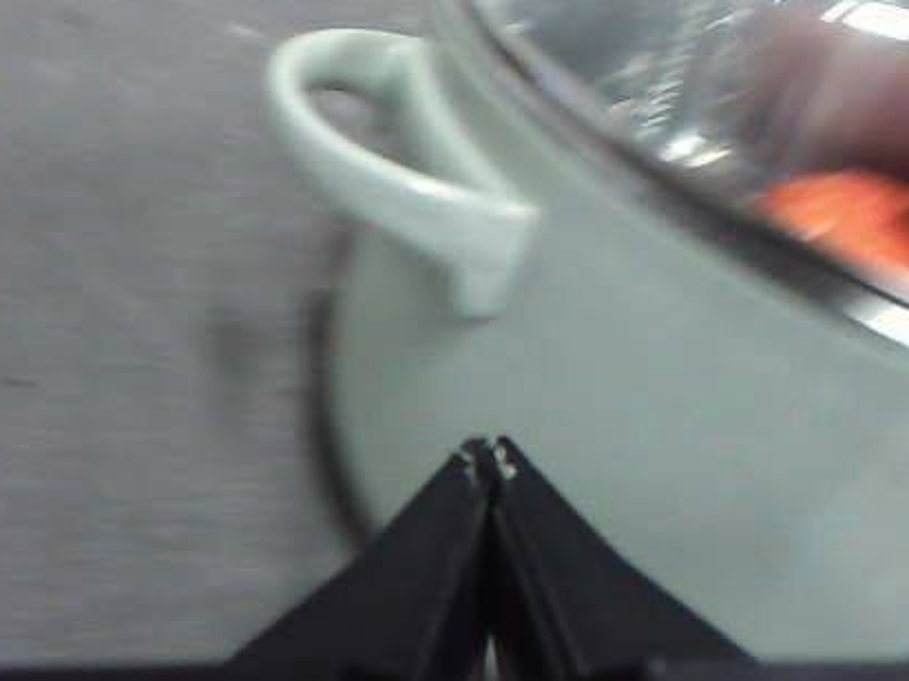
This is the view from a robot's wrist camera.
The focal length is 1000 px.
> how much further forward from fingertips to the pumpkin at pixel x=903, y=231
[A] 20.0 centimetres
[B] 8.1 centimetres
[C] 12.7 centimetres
[C] 12.7 centimetres
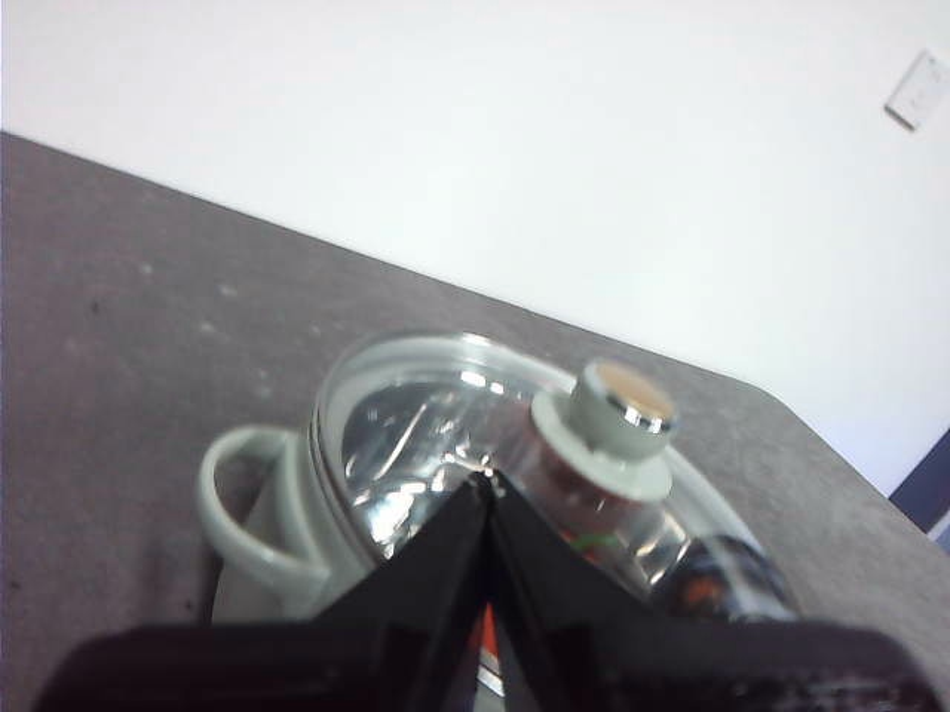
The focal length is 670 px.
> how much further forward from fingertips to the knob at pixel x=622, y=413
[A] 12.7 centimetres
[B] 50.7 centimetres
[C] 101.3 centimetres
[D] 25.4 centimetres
[A] 12.7 centimetres
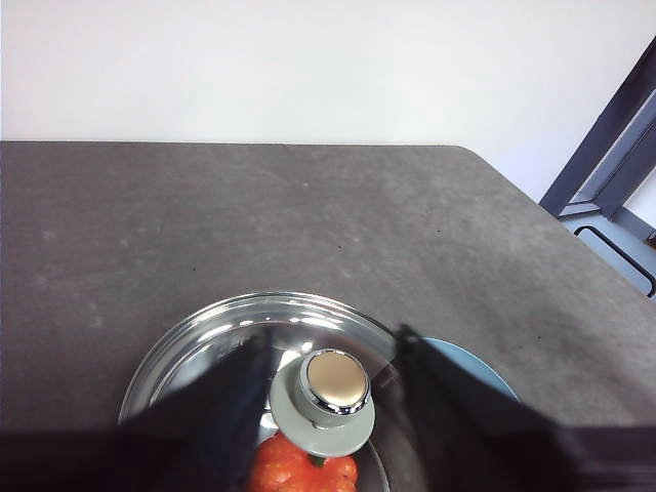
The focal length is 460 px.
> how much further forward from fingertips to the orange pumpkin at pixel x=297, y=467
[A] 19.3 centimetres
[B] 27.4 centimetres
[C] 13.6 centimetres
[C] 13.6 centimetres
